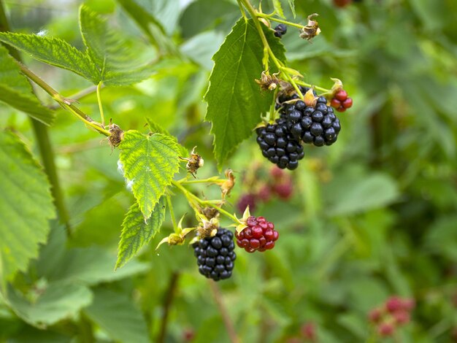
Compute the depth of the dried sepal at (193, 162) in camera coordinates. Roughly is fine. Maybe 336 mm.
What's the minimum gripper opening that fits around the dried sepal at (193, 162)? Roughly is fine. Probably around 9 mm.
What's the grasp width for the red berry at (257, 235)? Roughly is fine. I'd put it at 15 mm.
